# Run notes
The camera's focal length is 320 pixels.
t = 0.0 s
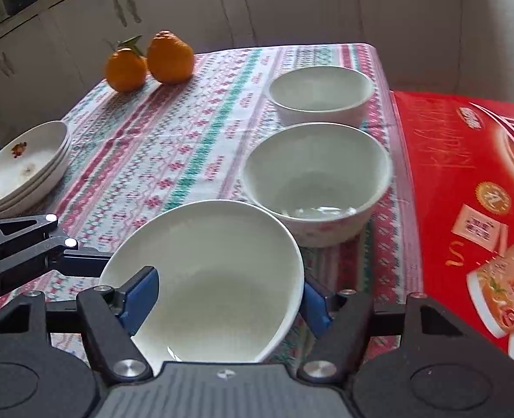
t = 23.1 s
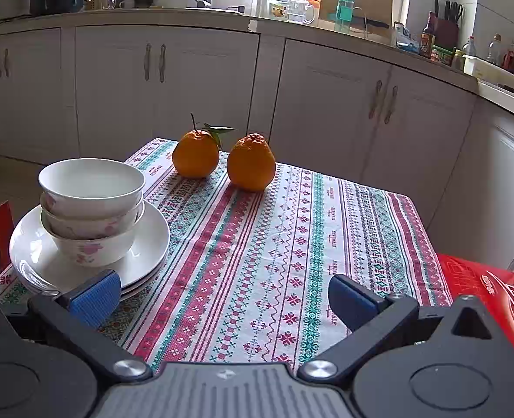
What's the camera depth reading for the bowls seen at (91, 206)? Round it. Close to 25 cm.
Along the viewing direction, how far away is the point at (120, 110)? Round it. Its depth is about 117 cm.
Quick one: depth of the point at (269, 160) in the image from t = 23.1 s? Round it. The camera is 51 cm from the point at (269, 160) in the image from t = 23.1 s.
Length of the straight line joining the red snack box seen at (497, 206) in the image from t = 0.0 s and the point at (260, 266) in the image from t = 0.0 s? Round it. About 24 cm, straight-line.
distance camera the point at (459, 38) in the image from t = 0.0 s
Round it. About 86 cm.
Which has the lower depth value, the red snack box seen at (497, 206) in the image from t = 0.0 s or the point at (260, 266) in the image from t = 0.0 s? Looks like the point at (260, 266) in the image from t = 0.0 s.
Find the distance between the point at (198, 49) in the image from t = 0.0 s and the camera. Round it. The camera is 110 cm from the point at (198, 49) in the image from t = 0.0 s.
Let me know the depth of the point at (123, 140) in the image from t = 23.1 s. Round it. Its depth is about 124 cm.
